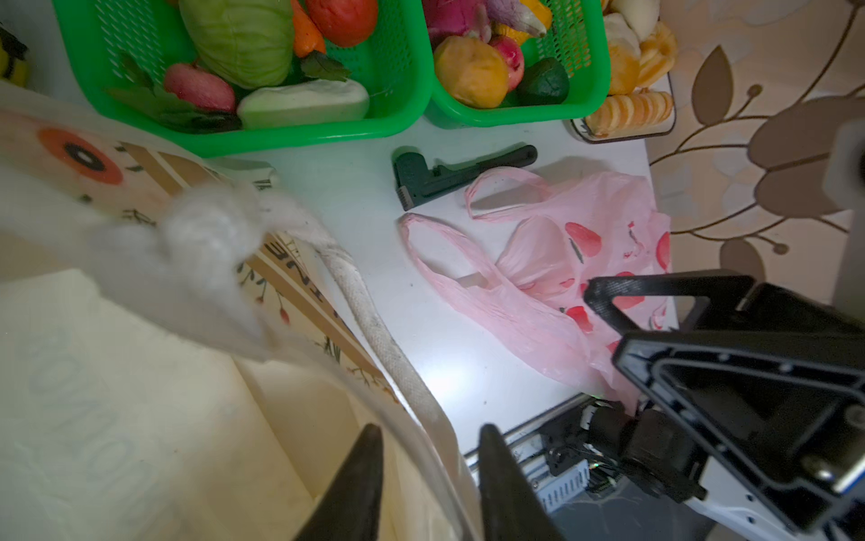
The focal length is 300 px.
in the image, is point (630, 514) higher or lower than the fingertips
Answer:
Point (630, 514) is lower in the image.
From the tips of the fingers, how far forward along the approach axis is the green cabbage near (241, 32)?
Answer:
9.6 inches or so.
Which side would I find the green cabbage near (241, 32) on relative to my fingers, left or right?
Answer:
Left for the green cabbage near (241, 32).
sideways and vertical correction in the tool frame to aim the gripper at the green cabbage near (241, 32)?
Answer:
You'd move 6.0 inches to the left and 5.5 inches up.
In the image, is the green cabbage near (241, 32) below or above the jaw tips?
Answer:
In the image, the green cabbage near (241, 32) is above the jaw tips.
